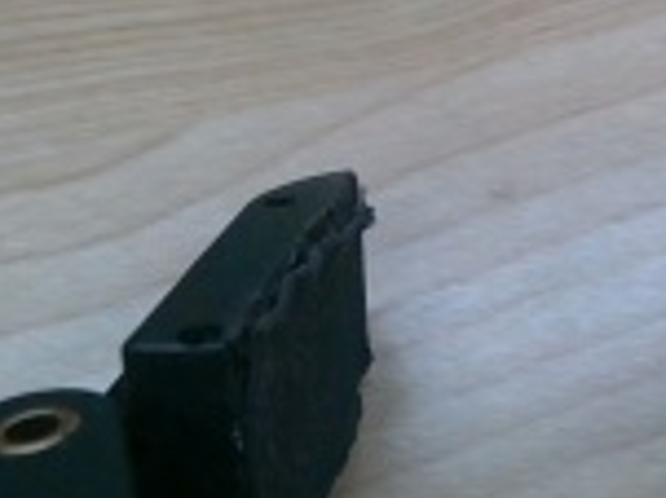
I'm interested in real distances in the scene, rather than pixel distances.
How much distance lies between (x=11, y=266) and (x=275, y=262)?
0.052 meters

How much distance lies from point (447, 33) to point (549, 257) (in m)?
0.037

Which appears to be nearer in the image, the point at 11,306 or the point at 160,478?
the point at 160,478

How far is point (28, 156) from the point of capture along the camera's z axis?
0.422ft

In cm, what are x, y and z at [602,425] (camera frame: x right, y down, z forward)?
(2.9, 1.9, 10.2)

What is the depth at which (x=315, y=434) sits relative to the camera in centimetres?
8.4

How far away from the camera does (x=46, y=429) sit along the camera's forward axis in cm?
7.5

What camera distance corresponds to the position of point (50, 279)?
0.120 m

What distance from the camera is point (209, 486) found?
0.238 feet

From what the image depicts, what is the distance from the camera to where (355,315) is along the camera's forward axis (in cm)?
9.4

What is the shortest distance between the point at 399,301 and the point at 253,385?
0.139ft

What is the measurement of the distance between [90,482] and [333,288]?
0.028 m

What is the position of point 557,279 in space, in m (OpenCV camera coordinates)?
(0.027, 0.004, 0.111)

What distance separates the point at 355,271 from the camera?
9.3 cm

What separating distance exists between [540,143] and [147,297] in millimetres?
51

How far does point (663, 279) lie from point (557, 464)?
0.085ft

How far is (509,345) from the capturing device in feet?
0.354

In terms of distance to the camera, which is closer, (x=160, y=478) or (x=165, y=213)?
(x=160, y=478)

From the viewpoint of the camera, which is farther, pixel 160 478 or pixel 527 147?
pixel 527 147

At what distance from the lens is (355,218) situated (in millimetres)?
94

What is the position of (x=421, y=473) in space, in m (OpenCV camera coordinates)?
(0.010, 0.024, 0.103)
